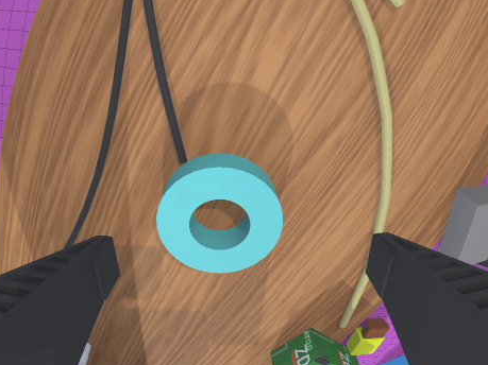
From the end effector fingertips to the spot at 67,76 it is 127 millimetres.
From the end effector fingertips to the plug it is 199 millimetres.
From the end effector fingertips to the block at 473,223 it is 171 millimetres.
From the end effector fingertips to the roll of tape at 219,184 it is 56 millimetres.
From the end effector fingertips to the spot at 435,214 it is 167 millimetres.
